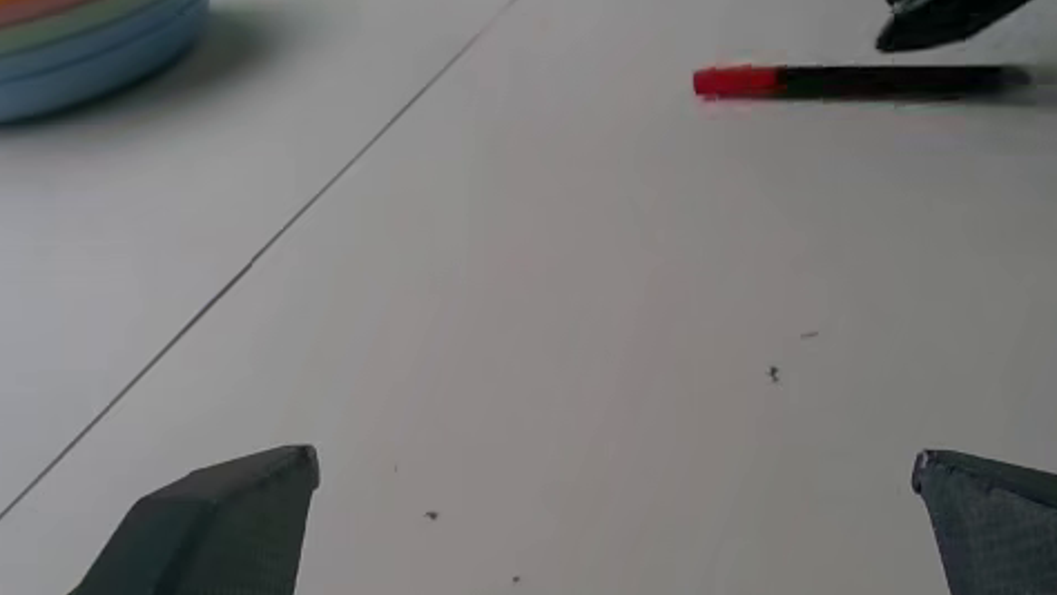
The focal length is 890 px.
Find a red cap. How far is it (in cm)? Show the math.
Pixel: (748, 81)
Endpoints: (694, 81), (781, 81)
Size in pixels = 781 - 694 = 87 px
True size ~ 3.0 cm
Depth = focal length * true size / size in pixels = 890 * 3.0 / 87 = 30.7 cm
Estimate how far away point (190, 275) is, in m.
0.275
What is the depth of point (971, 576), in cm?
9.3
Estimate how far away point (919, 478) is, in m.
0.104
